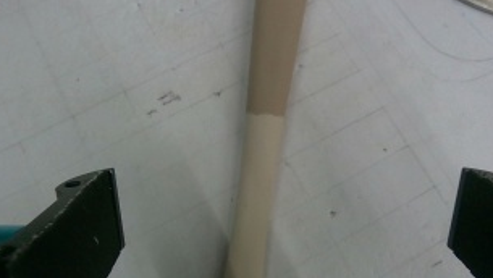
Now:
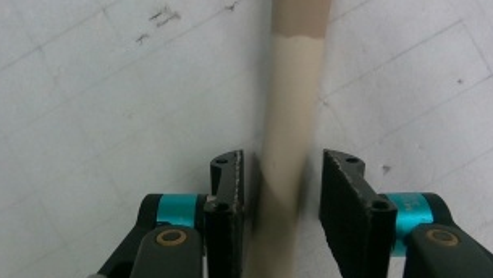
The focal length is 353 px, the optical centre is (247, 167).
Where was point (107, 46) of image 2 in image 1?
[124, 117]
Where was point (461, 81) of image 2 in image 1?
[385, 149]
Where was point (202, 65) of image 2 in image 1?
[195, 133]
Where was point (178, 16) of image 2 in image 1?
[179, 98]
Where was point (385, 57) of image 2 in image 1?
[329, 131]
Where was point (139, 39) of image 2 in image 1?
[149, 113]
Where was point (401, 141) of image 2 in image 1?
[344, 192]
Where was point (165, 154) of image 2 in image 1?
[163, 198]
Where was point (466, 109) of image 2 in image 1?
[390, 169]
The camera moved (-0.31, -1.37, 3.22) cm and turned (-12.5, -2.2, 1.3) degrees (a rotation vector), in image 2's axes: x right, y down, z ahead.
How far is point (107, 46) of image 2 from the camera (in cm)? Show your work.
Match in image 1: (124, 117)
Lens distortion: small
With the camera's turn undone = (124, 117) rotated by (12.5, 2.2, -1.3) degrees = (131, 39)
Shift in x = 131 - 107 = 24 px
Pixels from centre = 131 - 247 = -116 px
Depth = (focal length × move right - pixels from centre × move ahead) / shift = (353 × (-0.31) - (-116) × 3.22) / 24 = (-109.43 - (-373.52)) / 24 = 264.09 / 24 = 11.0 cm
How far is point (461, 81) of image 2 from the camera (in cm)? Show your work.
Match in image 1: (385, 149)
Lens distortion: small
With the camera's turn undone = (385, 149) rotated by (12.5, 2.2, -1.3) degrees = (405, 65)
Shift in x = 405 - 461 = -56 px
Pixels from centre = 405 - 247 = 158 px
Depth = (focal length × move right - pixels from centre × move ahead) / shift = (353 × (-0.31) - 158 × 3.22) / (-56) = (-109.43 - 508.76) / (-56) = -618.19 / (-56) = 11.0 cm
